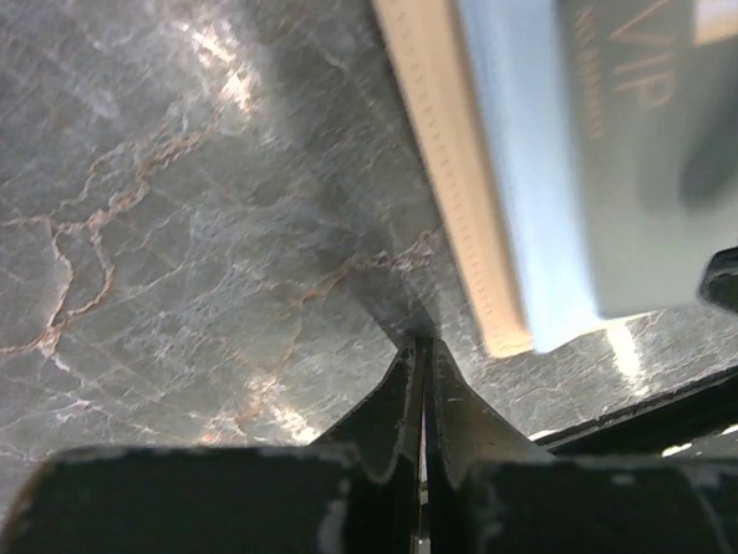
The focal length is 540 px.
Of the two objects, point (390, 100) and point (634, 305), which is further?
point (634, 305)

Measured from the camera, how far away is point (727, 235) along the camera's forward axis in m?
0.119

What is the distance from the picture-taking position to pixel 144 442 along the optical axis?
0.169m

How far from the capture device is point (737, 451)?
190 mm

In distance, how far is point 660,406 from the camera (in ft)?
0.614

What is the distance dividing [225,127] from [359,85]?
0.093 ft

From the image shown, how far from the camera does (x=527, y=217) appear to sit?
119 millimetres

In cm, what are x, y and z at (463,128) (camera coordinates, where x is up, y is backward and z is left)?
(3.0, -10.9, -1.9)

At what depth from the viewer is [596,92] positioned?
0.104 m

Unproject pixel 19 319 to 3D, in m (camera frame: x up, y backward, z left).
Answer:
(-0.010, -0.140, 0.084)

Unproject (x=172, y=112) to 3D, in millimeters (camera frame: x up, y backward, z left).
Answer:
(32, -111, 38)

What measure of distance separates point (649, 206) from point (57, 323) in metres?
0.144

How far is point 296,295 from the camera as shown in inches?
5.45

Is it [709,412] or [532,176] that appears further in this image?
[709,412]

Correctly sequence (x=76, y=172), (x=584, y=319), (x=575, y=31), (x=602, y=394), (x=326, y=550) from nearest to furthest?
(x=326, y=550) → (x=575, y=31) → (x=76, y=172) → (x=584, y=319) → (x=602, y=394)

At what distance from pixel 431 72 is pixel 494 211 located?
3.4 centimetres

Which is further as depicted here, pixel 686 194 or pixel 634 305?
pixel 634 305

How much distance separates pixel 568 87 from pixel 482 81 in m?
0.018

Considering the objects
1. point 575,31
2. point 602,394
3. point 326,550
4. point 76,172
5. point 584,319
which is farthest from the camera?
point 602,394

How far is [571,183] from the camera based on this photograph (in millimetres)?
115

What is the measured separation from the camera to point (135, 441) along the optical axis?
0.552 ft

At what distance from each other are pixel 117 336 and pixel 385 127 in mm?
87

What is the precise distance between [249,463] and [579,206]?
0.343ft
